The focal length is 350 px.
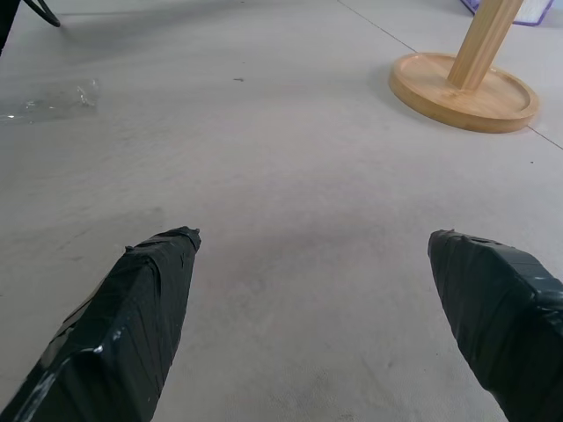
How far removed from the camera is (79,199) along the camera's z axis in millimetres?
176

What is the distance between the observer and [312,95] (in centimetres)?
28.6

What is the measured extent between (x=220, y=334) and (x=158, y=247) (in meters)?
0.068

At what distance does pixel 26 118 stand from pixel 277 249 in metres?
0.186

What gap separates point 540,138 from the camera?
27.8cm

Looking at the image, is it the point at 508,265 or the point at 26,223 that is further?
the point at 26,223

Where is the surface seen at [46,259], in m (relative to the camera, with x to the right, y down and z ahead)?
(-0.099, 0.021, 0.148)

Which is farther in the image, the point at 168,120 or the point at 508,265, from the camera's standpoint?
the point at 168,120

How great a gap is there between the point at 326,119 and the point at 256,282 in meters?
0.156

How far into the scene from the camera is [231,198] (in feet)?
0.627

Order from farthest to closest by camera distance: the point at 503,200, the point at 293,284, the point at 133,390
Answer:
the point at 503,200, the point at 293,284, the point at 133,390

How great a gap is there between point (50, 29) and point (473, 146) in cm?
38.0

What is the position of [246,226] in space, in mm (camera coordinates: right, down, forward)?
(-15, 8, 177)

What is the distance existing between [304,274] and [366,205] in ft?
0.209

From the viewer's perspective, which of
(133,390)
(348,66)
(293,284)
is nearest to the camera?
(133,390)

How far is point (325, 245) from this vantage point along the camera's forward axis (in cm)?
17.3

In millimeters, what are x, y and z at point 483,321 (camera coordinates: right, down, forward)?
(44, 24, 73)

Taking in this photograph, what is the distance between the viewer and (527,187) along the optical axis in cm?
22.7

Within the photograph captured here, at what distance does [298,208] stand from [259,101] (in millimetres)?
117

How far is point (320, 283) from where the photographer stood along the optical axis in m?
0.156

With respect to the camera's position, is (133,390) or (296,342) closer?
(133,390)

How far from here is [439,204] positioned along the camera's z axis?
0.674 ft

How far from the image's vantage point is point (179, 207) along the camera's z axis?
181mm
